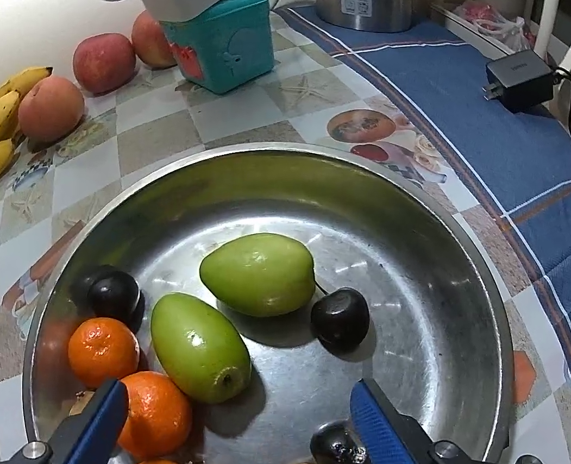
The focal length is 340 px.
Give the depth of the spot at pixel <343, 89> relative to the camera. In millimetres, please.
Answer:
roughly 268 mm
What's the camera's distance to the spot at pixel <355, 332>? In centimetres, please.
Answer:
roughly 14.3 cm
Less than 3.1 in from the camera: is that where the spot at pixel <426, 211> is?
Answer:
nope
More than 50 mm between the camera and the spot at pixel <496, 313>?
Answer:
yep
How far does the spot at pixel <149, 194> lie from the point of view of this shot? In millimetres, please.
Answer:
roughly 180 mm
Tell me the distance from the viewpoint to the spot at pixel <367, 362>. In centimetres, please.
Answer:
roughly 14.9 cm
